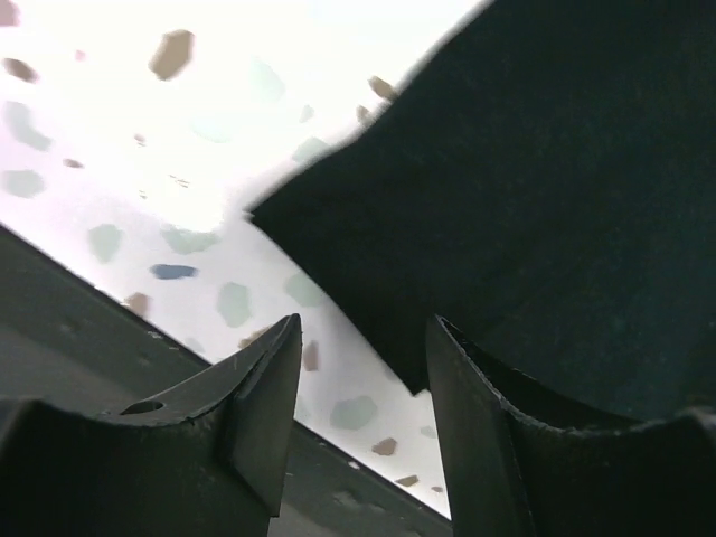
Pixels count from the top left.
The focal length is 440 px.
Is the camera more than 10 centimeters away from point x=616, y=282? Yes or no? yes
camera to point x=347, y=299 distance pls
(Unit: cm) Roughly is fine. Looks like 18 centimeters.
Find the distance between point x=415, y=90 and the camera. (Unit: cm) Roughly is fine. The camera is 17 centimeters from point x=415, y=90.
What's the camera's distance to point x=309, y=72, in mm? It's roughly 164 millimeters from the lens.
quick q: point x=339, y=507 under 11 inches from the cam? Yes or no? yes
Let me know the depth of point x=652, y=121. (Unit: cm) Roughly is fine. Somewhere near 18 centimeters.
